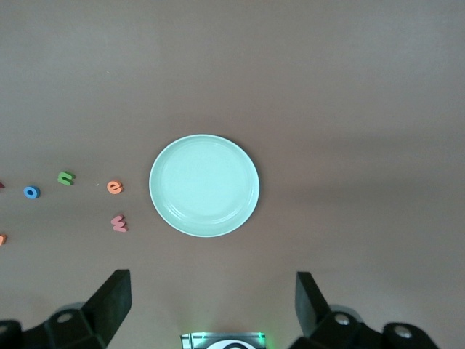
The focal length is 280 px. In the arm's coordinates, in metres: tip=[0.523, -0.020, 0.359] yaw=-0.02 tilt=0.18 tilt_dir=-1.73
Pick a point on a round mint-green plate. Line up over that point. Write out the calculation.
Round mint-green plate: at (204, 185)
Where the gripper would land: (230, 151)
Gap right in the picture ≈ -0.051 m
Gap up in the picture ≈ -0.065 m
Picture right, in the arm's axes = (cos(yaw), sin(yaw)) = (cos(-0.02), sin(-0.02)) = (1.000, -0.020)
Picture up, in the arm's axes = (-sin(yaw), cos(yaw)) = (0.020, 1.000)
Move = gap right × picture right + gap up × picture up = -0.051 × (1.000, -0.020) + (-0.065) × (0.020, 1.000) = (-0.052, -0.064) m
Goal = tip + move = (0.523, -0.020) + (-0.052, -0.064) = (0.471, -0.084) m
Length of the move = √((-0.052)² + (-0.064)²) = 0.082 m
Already lined up (within 0.02 m)? 0.082 ≥ 0.02, so no
